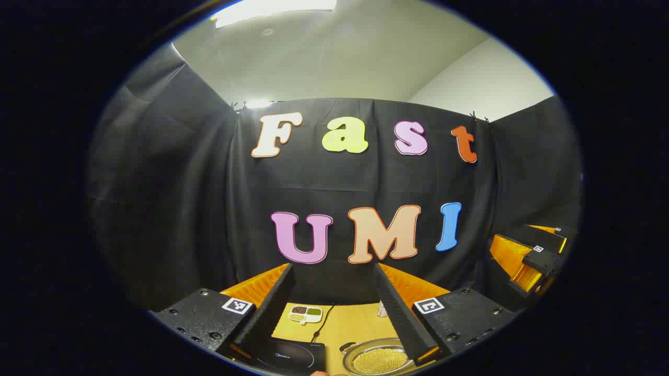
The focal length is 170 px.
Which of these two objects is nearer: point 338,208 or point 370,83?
point 338,208

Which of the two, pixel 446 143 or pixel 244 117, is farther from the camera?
pixel 244 117

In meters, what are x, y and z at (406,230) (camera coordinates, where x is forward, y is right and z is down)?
(0.698, 0.332, 0.206)

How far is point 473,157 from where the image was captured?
0.710 meters

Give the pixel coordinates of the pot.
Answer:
(377,359)

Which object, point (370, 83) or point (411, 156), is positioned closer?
point (411, 156)

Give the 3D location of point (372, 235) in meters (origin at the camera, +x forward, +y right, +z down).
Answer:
(0.705, 0.170, 0.229)

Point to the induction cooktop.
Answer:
[290, 357]

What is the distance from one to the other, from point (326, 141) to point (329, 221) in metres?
0.431

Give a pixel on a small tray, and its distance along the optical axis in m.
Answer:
[306, 313], 0.600 m

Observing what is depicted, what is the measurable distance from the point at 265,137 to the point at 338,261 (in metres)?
0.815

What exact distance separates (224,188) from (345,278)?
83.1 centimetres

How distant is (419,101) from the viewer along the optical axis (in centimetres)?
174.8

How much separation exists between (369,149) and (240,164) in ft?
2.259

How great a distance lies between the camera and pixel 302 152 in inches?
31.07

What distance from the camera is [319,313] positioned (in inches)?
23.74

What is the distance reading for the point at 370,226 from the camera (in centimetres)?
70.8

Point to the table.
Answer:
(356, 324)

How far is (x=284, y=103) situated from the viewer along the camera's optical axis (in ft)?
2.774

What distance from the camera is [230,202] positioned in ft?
2.569

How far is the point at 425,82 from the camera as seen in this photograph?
1.535 meters
